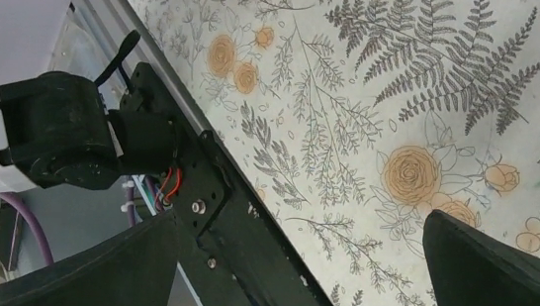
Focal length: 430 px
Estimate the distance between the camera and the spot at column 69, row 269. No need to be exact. 95 mm
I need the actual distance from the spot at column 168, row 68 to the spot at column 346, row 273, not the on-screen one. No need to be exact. 282 mm
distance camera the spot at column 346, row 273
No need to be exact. 307 mm
